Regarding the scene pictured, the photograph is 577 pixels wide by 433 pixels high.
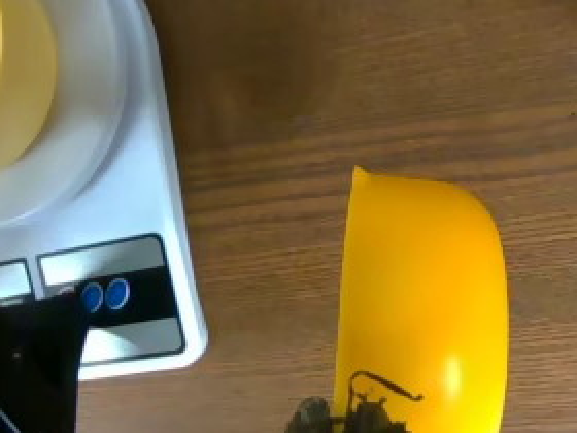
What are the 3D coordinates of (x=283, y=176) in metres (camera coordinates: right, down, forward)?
(-0.002, -0.019, 0.309)

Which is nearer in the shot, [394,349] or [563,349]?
[394,349]

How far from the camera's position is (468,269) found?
0.368ft

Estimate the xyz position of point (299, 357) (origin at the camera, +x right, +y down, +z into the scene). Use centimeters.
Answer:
(0.6, 6.3, 30.6)

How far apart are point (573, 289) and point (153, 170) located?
0.616ft

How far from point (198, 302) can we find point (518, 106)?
6.52 inches

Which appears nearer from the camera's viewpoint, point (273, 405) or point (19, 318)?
point (19, 318)

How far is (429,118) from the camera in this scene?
28.4 centimetres

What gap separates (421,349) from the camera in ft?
0.355

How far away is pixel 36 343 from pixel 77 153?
0.083 metres

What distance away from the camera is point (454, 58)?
28.0 cm

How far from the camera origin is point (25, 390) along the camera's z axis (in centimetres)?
22.7

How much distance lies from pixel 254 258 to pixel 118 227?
0.207 feet

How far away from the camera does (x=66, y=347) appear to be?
290 millimetres

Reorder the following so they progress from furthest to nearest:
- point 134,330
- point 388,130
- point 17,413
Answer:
point 134,330 → point 388,130 → point 17,413

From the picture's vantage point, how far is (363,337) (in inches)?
4.28

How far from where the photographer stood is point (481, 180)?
0.908 ft
